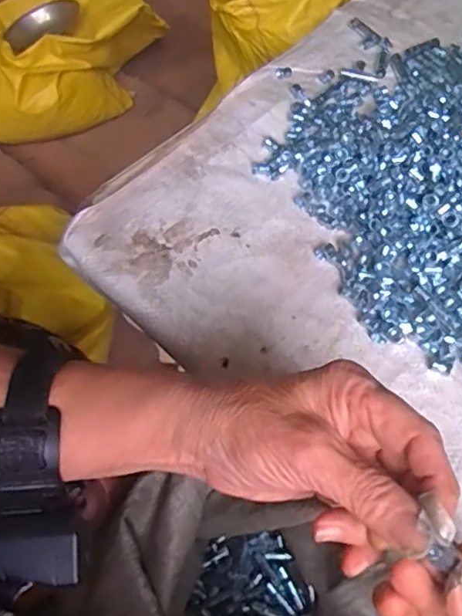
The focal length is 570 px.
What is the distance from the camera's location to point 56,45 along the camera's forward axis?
1037mm

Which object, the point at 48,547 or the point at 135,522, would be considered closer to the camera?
the point at 48,547

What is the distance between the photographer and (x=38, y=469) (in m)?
0.281

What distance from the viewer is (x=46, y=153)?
4.037ft

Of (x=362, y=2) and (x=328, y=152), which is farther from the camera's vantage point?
(x=362, y=2)

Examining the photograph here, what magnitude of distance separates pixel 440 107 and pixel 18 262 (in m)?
0.465

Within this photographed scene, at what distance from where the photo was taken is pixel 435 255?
1.440 feet

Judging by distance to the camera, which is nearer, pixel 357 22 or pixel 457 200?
pixel 457 200

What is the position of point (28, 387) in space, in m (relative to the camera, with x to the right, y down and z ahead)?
(-0.104, 0.040, 0.291)

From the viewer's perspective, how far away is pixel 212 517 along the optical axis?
2.139ft

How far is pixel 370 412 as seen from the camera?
267 mm

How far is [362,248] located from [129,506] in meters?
0.355

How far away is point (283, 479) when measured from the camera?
265 millimetres

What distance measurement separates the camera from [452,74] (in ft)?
1.847

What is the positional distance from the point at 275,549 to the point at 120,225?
44.7cm

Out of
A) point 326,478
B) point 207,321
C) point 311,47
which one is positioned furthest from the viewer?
point 311,47

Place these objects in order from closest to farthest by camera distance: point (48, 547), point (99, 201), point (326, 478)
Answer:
point (326, 478) → point (48, 547) → point (99, 201)

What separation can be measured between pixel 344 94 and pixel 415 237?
187 mm

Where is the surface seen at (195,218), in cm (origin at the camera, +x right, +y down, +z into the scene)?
(-3.0, -7.5, 46.5)

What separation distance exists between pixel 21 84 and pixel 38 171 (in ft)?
0.636

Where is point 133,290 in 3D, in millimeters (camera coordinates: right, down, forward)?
(-73, -14, 421)

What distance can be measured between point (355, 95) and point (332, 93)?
0.86 inches

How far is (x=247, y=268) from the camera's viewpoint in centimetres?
44.4
